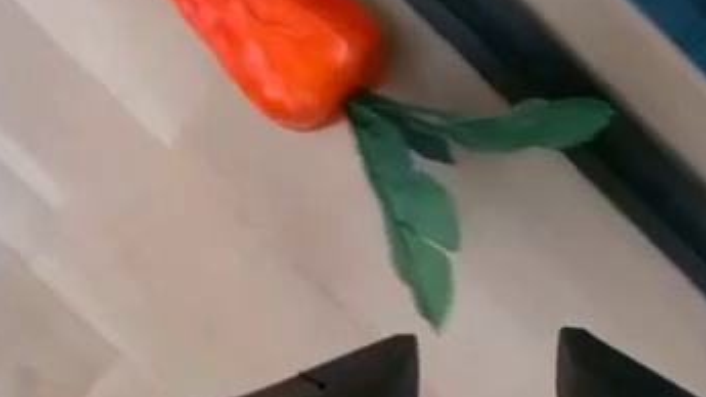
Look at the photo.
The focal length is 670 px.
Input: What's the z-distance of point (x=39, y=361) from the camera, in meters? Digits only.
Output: 0.300
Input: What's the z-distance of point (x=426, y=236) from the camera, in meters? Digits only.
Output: 0.167
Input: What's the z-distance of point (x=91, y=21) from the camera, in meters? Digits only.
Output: 0.237
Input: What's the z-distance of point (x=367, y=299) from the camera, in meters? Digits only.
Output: 0.228
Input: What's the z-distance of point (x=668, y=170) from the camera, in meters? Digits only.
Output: 0.172
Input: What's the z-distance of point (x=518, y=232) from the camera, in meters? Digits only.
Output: 0.201
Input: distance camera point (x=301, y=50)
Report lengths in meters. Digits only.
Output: 0.171
